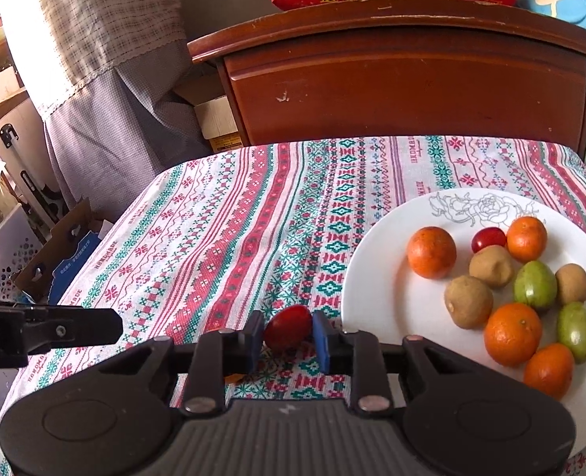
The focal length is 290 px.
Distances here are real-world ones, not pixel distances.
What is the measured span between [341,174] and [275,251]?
10.7 cm

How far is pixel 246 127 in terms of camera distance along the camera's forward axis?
0.351 m

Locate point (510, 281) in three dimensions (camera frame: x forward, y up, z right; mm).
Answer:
(138, -24, 128)

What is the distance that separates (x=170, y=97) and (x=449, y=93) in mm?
459

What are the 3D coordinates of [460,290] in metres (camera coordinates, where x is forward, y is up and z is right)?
(0.133, -0.026, 0.086)

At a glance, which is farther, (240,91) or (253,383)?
(240,91)

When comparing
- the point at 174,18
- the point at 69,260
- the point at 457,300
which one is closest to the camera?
the point at 457,300

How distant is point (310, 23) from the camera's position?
0.230 metres

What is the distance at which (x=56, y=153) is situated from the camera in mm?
448

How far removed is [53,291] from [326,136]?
0.489 m

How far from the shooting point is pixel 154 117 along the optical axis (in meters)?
0.447

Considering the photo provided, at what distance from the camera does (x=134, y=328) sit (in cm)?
19.5

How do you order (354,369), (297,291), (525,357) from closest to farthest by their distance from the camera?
(354,369), (525,357), (297,291)

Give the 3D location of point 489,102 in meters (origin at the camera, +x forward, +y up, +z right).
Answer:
(0.237, 0.145, 0.209)

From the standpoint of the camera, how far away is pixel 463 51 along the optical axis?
21.2 centimetres

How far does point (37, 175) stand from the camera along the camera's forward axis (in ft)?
1.718

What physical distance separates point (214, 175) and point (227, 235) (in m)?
0.112

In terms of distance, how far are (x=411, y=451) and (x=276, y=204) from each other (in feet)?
0.793

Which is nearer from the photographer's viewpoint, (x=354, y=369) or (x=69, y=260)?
(x=354, y=369)

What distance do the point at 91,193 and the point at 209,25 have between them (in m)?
0.510

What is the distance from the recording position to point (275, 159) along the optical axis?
31.9cm

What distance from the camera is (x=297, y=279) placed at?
19.5cm

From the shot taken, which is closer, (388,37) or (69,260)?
(388,37)
